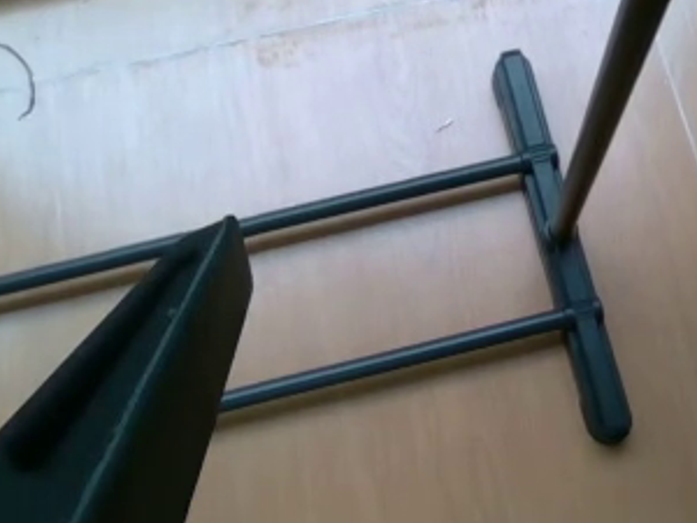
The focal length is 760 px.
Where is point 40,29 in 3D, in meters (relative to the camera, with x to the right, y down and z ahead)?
(-0.332, -0.255, 0.900)

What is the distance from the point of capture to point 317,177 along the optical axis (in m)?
0.800

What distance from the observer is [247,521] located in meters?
0.715

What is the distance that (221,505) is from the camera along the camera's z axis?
28.40 inches

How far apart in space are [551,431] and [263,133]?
42.5 centimetres

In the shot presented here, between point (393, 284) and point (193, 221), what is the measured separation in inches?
8.34

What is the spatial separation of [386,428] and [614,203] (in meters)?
0.320

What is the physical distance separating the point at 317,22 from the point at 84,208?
0.314 meters

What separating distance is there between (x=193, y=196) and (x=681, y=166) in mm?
505

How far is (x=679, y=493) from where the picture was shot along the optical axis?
2.160 feet

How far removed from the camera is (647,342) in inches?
27.57

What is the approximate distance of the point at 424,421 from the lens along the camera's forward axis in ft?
2.339

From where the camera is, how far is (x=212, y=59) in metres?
0.856

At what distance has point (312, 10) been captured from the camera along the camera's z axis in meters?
0.856

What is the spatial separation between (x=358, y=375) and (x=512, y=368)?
0.146 m

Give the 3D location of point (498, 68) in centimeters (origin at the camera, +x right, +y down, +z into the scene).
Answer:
(15.7, -20.1, 77.7)

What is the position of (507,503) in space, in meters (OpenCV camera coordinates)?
(0.147, 0.224, 0.681)

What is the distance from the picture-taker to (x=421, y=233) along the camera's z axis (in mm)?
764
